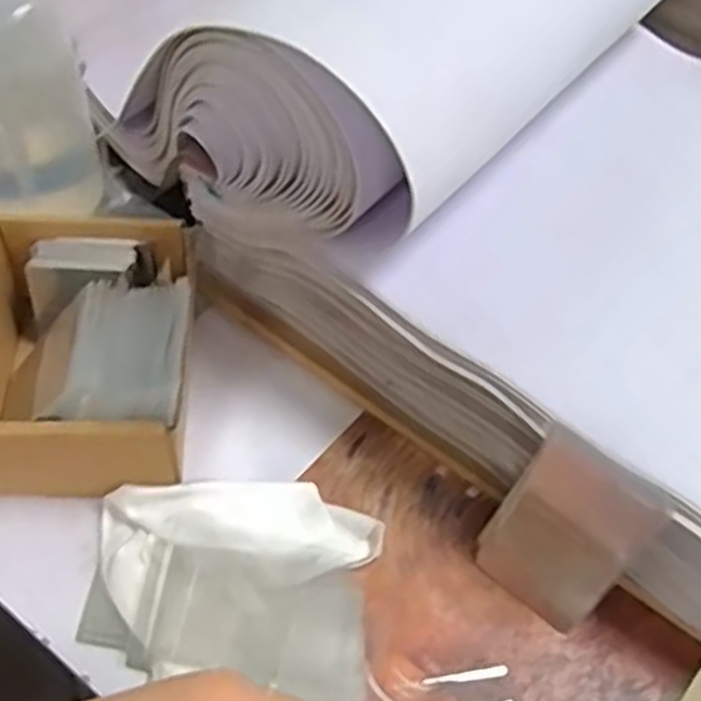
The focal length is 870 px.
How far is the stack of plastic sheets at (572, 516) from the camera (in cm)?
38.1
